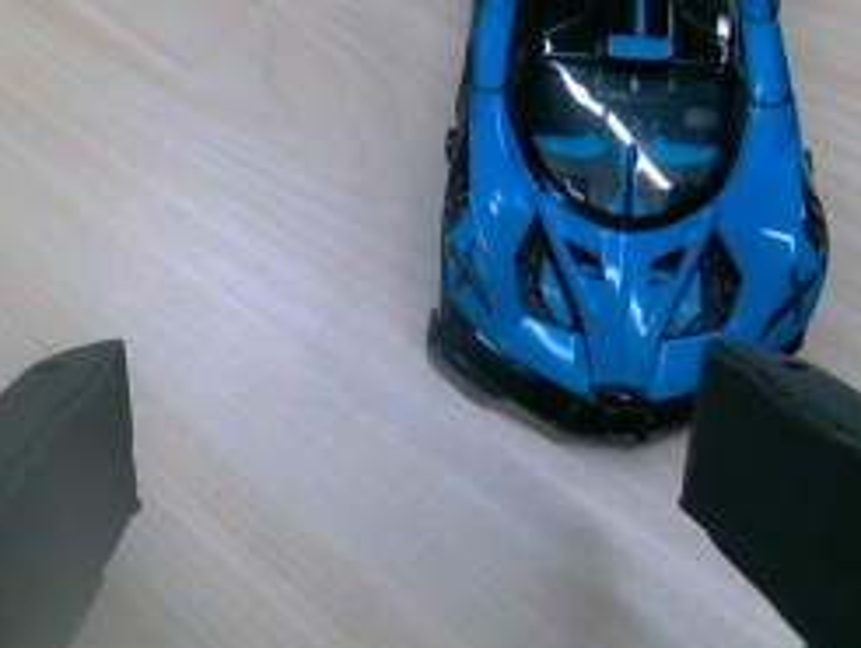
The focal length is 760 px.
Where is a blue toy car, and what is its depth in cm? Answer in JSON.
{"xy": [638, 222], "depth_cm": 13.6}
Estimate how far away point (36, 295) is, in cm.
16.6
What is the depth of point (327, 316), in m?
0.157
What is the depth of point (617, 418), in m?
0.133
